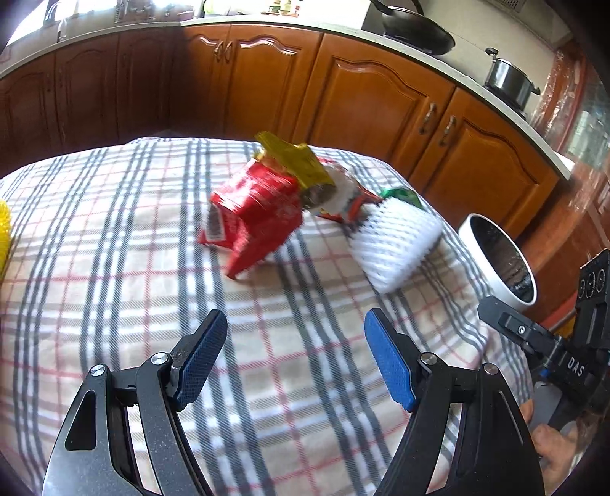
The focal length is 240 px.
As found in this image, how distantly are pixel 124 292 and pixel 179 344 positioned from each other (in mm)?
93

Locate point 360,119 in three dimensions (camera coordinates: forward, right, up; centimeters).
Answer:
(66.4, 22.0, 43.1)

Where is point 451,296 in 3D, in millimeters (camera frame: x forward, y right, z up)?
(218, 177, -52)

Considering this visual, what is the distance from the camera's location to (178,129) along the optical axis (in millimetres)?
1156

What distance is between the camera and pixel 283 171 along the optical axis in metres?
0.150

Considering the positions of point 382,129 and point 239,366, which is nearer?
point 239,366

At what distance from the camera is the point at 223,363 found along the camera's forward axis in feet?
0.419

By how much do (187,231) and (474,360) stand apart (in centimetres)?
28.5

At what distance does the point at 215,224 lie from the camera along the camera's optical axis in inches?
6.56

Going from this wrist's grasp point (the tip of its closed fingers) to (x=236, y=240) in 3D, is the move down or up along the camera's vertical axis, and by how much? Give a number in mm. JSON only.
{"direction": "up", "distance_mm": 42}

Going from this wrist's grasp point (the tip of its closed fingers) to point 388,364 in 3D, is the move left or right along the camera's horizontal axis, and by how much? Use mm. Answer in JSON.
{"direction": "right", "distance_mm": 38}

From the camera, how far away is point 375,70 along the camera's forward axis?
0.535 meters

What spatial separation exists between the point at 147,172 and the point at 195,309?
7.41 inches

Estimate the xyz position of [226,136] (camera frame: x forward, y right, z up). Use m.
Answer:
(1.012, -0.327, 0.550)

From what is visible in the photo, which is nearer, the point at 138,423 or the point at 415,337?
the point at 138,423

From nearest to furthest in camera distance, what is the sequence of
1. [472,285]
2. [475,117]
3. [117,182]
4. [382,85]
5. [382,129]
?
1. [117,182]
2. [472,285]
3. [475,117]
4. [382,85]
5. [382,129]

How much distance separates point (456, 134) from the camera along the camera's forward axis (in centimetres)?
51.6

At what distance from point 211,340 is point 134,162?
0.869ft

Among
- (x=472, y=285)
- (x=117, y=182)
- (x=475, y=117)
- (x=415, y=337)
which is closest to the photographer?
(x=415, y=337)

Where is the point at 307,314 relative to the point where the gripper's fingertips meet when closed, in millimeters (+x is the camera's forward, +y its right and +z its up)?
(37, 10, -12)

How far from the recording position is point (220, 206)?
0.502ft

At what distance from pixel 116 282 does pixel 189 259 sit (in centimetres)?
6.3

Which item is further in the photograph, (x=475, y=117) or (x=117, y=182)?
(x=475, y=117)

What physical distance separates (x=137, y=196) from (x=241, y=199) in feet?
0.452

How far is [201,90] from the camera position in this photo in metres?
0.918

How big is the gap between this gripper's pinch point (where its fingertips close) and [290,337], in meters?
0.032

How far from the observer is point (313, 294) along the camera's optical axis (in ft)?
0.591
